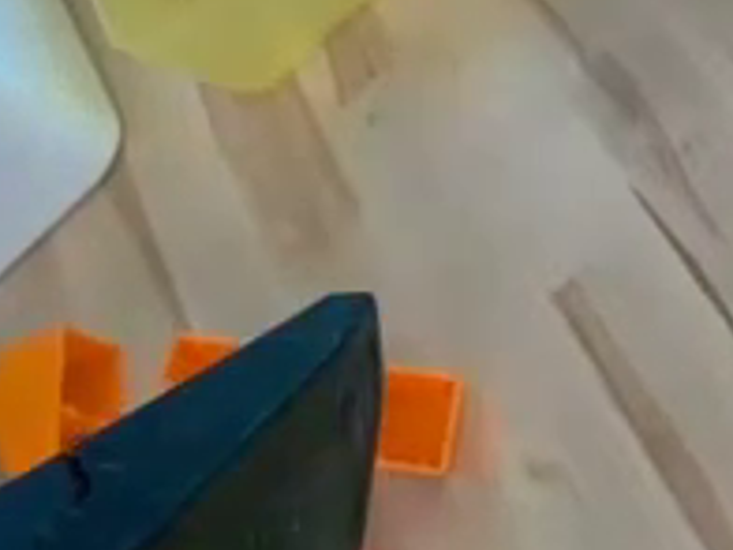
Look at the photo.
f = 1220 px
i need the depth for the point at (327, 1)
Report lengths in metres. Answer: The depth of the point at (327, 1) is 0.494 metres.
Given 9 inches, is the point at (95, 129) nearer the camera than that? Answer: nope
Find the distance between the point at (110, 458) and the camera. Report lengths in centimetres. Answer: The point at (110, 458) is at a depth of 8.0 centimetres.
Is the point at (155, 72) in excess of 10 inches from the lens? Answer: yep
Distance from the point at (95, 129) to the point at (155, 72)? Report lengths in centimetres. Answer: The real-world distance between the point at (155, 72) and the point at (95, 129) is approximately 3.9 centimetres.
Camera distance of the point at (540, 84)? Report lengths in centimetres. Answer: The point at (540, 84) is at a depth of 44.1 centimetres.
